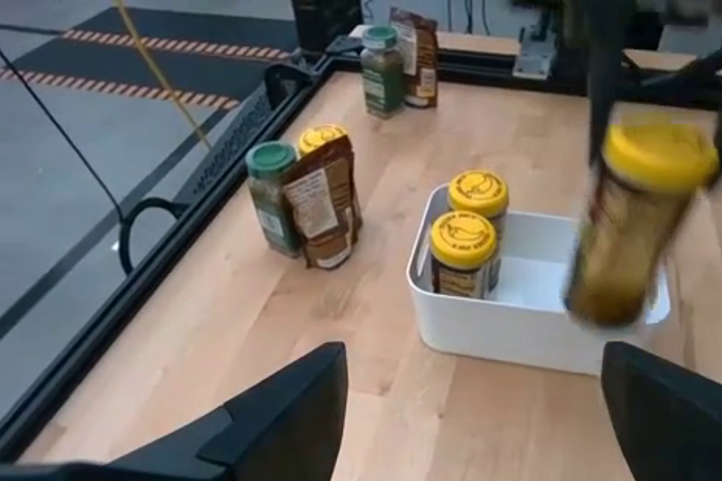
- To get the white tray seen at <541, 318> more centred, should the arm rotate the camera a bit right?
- yes
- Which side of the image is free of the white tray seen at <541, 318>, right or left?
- left
